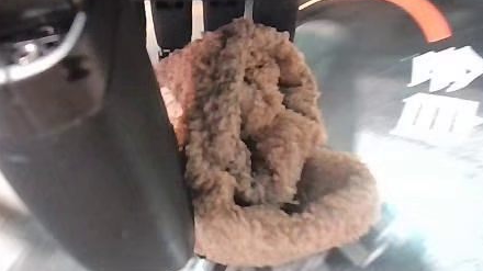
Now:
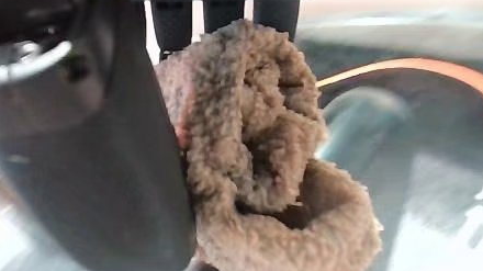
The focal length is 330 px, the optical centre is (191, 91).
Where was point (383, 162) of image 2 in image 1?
[335, 79]
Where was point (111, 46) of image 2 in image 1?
on the gripper
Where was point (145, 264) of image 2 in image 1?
on the gripper
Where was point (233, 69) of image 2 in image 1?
moved
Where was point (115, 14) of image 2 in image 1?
on the gripper
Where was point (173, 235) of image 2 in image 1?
on the gripper
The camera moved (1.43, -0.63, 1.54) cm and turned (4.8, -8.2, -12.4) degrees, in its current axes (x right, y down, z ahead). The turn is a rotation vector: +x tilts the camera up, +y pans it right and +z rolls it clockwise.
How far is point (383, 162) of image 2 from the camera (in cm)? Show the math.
Same point in image 1: (335, 79)
Lens distortion: small
Corrected for the turn = (335, 79) rotated by (-4.8, 8.2, 12.4) degrees = (392, 146)
Parallax in y = 146 - 162 = -16 px
Pixels from centre = 146 - 91 = 55 px
Depth = (focal length * move down - pixels from centre * move ahead) / parallax = (330 * (-0.63) - 55 * 1.54) / (-16) = (-207.9 - 84.7) / (-16) = -292.6 / (-16) = 18.3 cm
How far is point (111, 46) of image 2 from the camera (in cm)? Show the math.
Same point in image 1: it moves with the camera, so can't triangulate
Estimated depth ~ 5.4 cm
